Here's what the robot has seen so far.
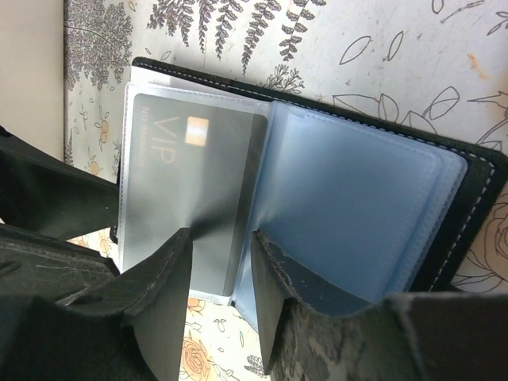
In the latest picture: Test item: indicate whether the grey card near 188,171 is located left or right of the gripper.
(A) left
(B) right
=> (A)
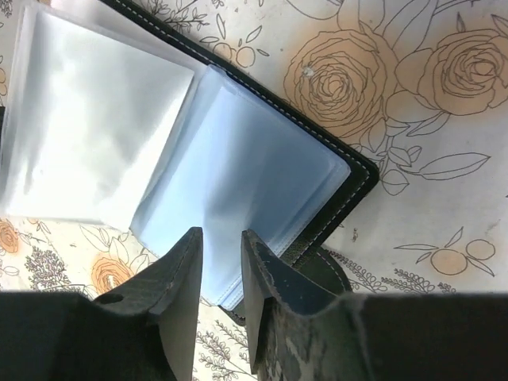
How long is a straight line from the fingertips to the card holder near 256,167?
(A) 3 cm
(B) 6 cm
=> (A)
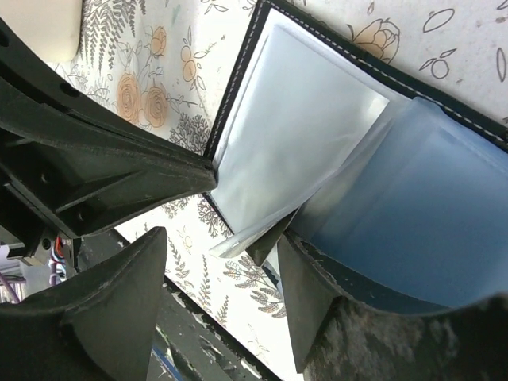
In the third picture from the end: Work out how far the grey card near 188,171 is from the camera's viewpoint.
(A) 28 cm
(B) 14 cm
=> (B)
